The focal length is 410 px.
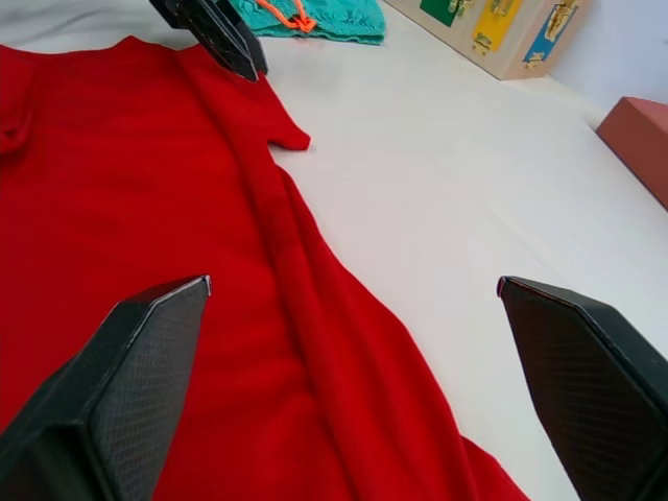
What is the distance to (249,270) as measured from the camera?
22.8 centimetres

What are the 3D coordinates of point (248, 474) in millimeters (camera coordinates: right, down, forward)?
(-33, 89, 158)

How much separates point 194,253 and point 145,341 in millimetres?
167

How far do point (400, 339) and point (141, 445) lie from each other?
16.6cm

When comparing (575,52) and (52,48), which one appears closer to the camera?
(52,48)

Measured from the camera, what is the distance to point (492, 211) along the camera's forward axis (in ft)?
1.076

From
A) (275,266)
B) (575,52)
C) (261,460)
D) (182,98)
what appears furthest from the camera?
(575,52)

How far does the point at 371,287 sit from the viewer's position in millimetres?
241

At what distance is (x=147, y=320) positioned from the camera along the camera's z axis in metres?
0.069

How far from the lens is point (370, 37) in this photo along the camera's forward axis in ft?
1.770

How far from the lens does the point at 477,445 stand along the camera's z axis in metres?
0.185

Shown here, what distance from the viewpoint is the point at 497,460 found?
0.596 feet

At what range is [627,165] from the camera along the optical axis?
466mm

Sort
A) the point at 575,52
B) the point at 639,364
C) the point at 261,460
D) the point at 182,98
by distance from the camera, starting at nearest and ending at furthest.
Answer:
1. the point at 639,364
2. the point at 261,460
3. the point at 182,98
4. the point at 575,52

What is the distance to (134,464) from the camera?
62 mm

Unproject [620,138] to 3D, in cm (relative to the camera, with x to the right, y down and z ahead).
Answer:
(34.0, -12.9, 48.0)

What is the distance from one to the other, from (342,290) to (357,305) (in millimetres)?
12

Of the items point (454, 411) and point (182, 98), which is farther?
point (182, 98)

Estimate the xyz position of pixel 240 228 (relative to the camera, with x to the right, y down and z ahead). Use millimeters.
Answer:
(-57, -12, 248)

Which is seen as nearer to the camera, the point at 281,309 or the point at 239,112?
the point at 281,309

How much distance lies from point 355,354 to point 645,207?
0.368m

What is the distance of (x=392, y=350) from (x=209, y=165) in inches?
6.83

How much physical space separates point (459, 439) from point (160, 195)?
0.697ft
